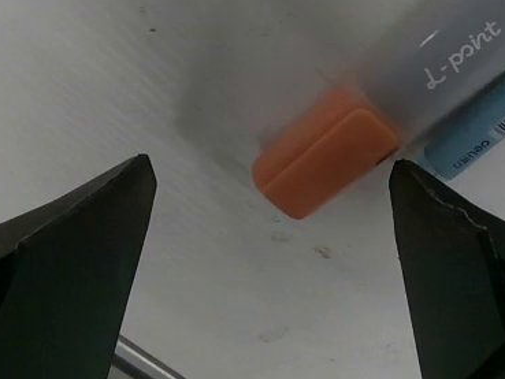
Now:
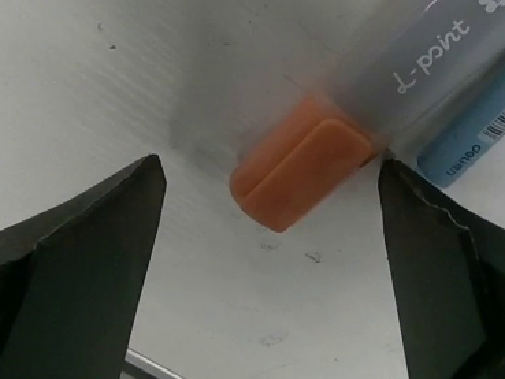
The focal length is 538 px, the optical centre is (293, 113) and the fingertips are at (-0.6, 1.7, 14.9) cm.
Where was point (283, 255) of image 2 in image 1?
[292, 249]
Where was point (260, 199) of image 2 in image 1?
[283, 185]
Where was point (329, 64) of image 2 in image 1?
[360, 59]
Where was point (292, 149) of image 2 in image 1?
[320, 137]
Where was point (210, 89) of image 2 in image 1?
[240, 77]
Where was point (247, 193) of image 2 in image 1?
[269, 180]
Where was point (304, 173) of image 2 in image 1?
[329, 161]
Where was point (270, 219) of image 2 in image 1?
[291, 206]
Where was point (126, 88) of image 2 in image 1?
[160, 70]
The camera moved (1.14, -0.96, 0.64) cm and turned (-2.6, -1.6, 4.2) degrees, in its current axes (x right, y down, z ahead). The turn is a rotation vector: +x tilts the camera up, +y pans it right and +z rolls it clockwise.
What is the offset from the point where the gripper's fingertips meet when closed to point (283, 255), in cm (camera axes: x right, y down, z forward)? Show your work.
Same point in image 1: (292, 249)
Lens distortion: small
With the camera's turn undone = (292, 249) rotated by (2.6, 1.6, -4.2) degrees = (316, 223)
Shift in x = 316 − 283 = 33 px
Pixels from centre = 316 − 293 = 23 px
Depth = (focal length × move right − pixels from centre × move ahead) / shift = (538 × 1.14 − 23 × 0.64) / 33 = (613.32 − 14.72) / 33 = 598.6 / 33 = 18.1 cm
Right of the camera = (x − centre x) × depth / focal length = (283 − 293) × 18.1 / 538 = -0.3 cm
Down from the camera = (y − centre y) × depth / focal length = (255 − 113) × 18.1 / 538 = 4.8 cm
Offset = (right, down, depth) − fingertips = (-0.3, 4.8, 18.1) − (-0.6, 1.7, 14.9) = (0.3, 3.1, 3.2) cm
Is that point where the fingertips would close? no
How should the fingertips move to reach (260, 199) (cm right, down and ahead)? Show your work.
Same point in image 1: (283, 185)
Lens distortion: small
With the camera's turn undone = (283, 185) rotated by (2.6, 1.6, -4.2) degrees = (302, 160)
Shift in x = 302 − 260 = 42 px
Pixels from centre = 302 − 293 = 9 px
Depth = (focal length × move right − pixels from centre × move ahead) / shift = (538 × 1.14 − 9 × 0.64) / 42 = (613.32 − 5.76) / 42 = 607.56 / 42 = 14.5 cm
Right of the camera = (x − centre x) × depth / focal length = (260 − 293) × 14.5 / 538 = -0.9 cm
Down from the camera = (y − centre y) × depth / focal length = (199 − 113) × 14.5 / 538 = 2.3 cm
Offset = (right, down, depth) − fingertips = (-0.9, 2.3, 14.5) − (-0.6, 1.7, 14.9) = (-0.3, 0.6, -0.4) cm
Is that point where the fingertips would close? yes
